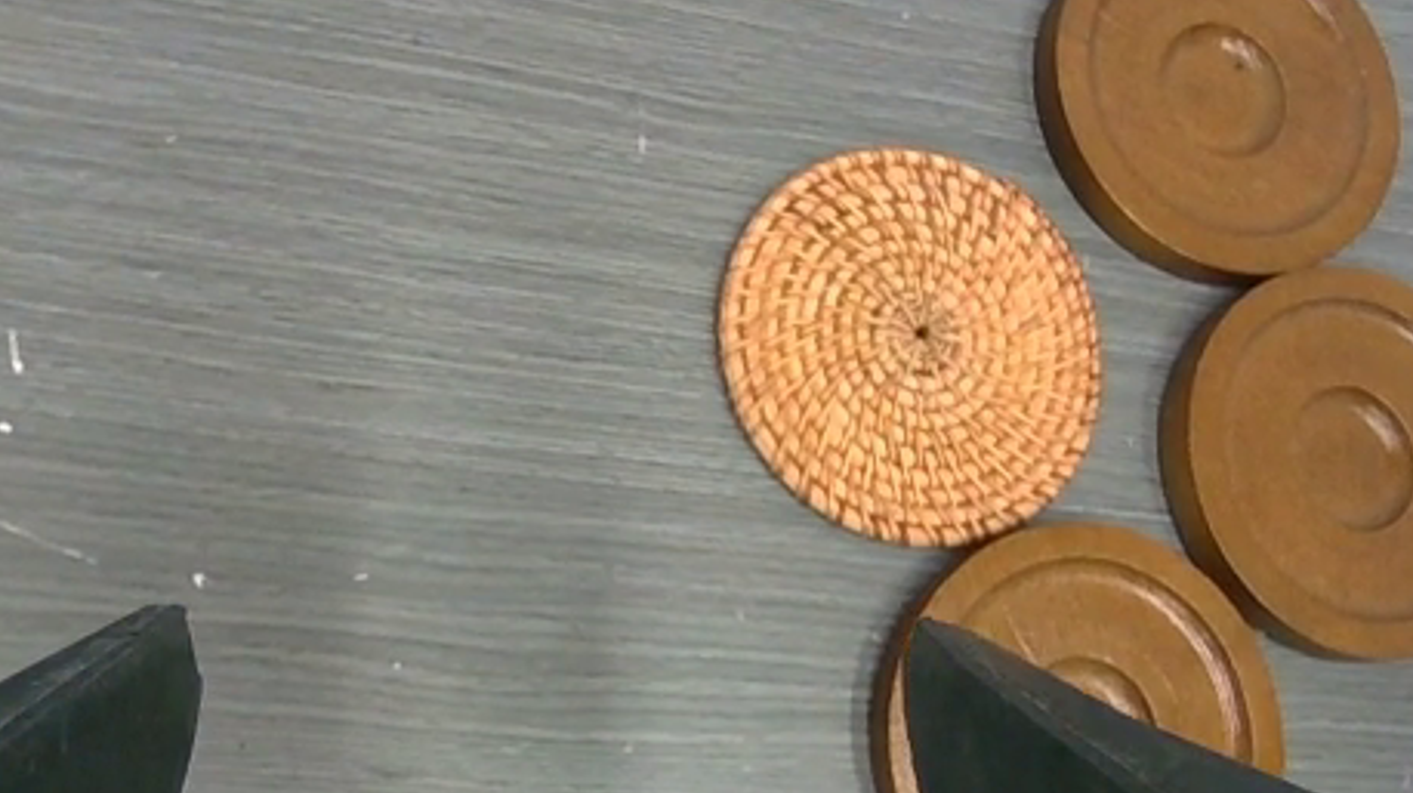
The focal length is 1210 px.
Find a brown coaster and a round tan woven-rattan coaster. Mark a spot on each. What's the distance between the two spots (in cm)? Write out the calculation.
Brown coaster: pixel (1096, 603), depth ≈ 30.5 cm
Round tan woven-rattan coaster: pixel (911, 334), depth ≈ 31.1 cm
Gap across the image ≈ 8.3 cm
Depth gap = 31.1 - 30.5 = 0.6 cm
Distance = √(gap across the image² + depth gap²) = √(8.3² + 0.6²) = 8.3 cm
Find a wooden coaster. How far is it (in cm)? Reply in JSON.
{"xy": [1220, 112], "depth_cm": 34.0}
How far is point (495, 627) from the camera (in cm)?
28.5
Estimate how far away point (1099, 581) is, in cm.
30.6
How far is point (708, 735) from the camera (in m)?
0.291
